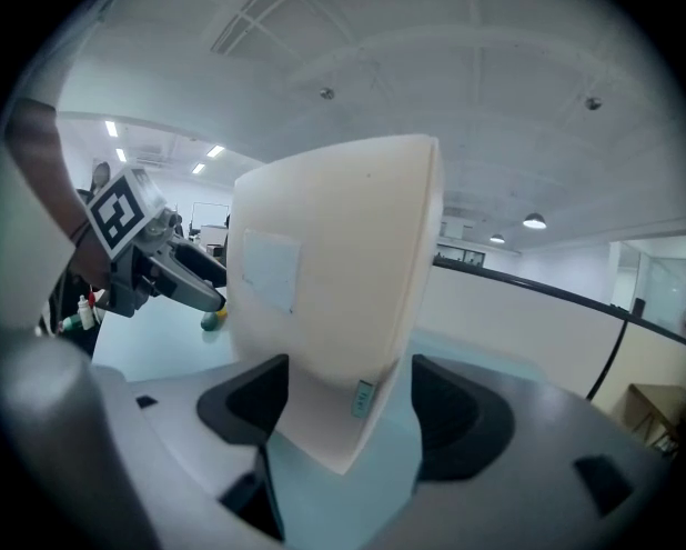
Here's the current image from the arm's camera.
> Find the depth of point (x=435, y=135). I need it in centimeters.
~249.1cm
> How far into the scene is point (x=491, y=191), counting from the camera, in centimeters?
~353.4cm
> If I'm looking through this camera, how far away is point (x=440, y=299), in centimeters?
~53.9cm
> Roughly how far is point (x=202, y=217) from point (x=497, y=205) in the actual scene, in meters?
~9.560m
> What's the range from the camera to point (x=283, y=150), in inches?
~96.5in
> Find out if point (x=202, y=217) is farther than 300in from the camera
No
